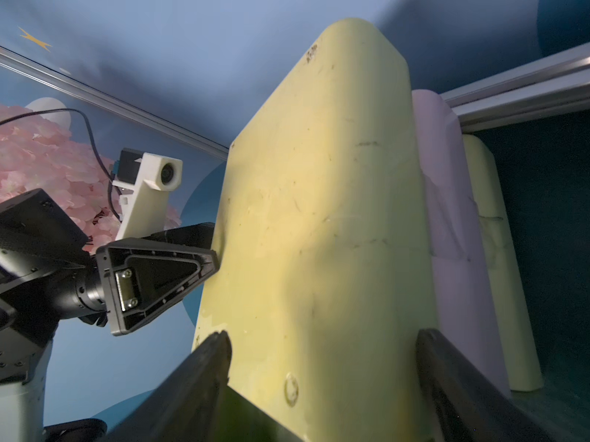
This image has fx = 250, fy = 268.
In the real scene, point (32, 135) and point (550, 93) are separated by 65.6 cm, point to point.
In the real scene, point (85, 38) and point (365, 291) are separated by 60.8 cm, point to point.
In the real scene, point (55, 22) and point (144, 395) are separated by 93.0 cm, point to point.
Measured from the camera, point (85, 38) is 44.2 cm away.
